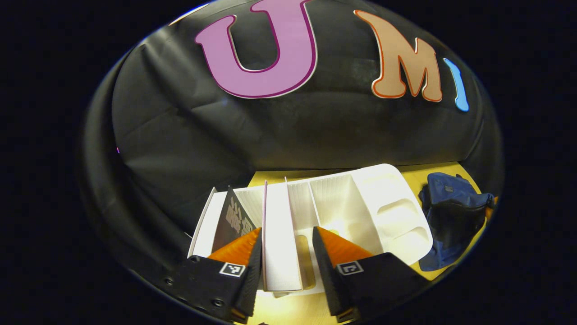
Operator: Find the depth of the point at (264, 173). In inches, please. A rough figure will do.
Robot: Around 19 in.
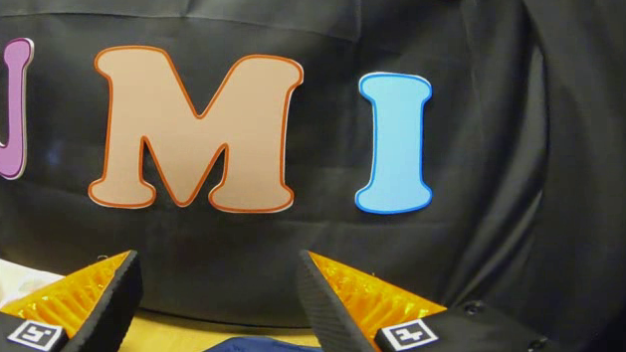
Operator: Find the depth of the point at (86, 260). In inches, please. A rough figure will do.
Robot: Around 20 in.
